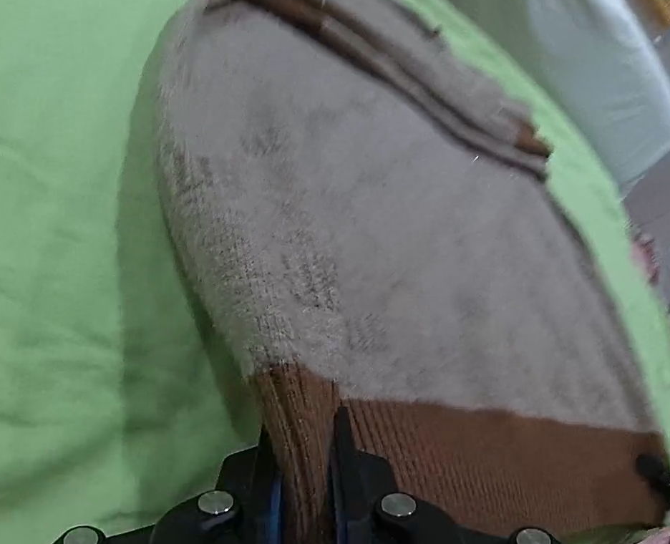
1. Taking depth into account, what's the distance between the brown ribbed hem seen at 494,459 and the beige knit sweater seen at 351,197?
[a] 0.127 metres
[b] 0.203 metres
a
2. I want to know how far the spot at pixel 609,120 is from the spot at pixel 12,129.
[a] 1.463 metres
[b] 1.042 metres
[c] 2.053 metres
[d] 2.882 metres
b
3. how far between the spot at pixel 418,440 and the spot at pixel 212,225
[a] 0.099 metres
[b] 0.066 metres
a
